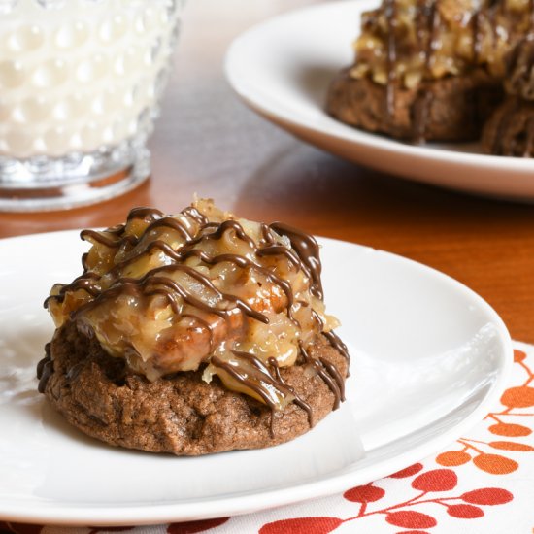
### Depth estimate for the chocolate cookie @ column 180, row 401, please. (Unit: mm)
Approximately 345 mm.

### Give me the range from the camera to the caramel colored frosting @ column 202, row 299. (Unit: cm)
It's about 34 cm away.

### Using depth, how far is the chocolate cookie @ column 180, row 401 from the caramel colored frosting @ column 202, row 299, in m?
It's about 0.02 m.

